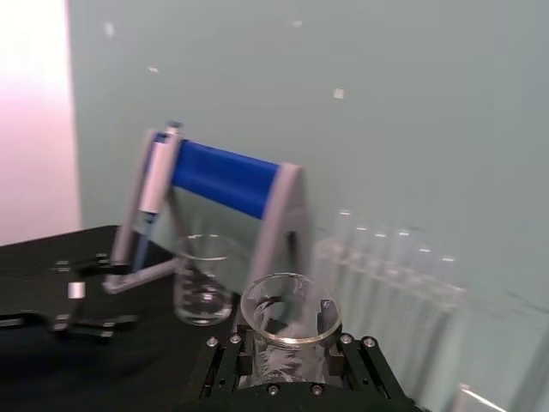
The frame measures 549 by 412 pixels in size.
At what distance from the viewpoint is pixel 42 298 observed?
0.330 metres

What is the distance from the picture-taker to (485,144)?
1.103 ft

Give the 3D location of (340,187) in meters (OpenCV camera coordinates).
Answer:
(0.090, -0.025, 0.452)

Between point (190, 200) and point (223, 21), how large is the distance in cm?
32.6

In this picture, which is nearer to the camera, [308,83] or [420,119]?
[420,119]

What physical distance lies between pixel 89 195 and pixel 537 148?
3.354 feet

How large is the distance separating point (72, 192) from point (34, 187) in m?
0.100

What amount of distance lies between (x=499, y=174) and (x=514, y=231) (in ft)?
0.191

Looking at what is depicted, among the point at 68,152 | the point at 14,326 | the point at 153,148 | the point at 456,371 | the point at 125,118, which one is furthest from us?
the point at 68,152

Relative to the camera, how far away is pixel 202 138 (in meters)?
0.616

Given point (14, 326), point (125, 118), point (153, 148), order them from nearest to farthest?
point (14, 326)
point (153, 148)
point (125, 118)

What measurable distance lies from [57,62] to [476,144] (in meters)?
1.005

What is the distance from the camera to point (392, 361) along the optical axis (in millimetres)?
442

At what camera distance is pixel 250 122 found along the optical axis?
0.535 meters

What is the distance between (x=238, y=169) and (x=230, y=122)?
162 mm

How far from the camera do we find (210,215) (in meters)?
0.641

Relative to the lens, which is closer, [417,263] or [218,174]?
[417,263]

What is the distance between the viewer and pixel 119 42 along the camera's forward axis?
742 mm

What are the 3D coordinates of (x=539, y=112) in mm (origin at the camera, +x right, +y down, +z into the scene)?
(244, -85, 306)

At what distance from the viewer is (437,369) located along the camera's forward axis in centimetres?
40.6

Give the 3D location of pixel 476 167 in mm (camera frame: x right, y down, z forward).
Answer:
(210, -40, 345)

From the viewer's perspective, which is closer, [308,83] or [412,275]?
[412,275]

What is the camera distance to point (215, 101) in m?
0.580
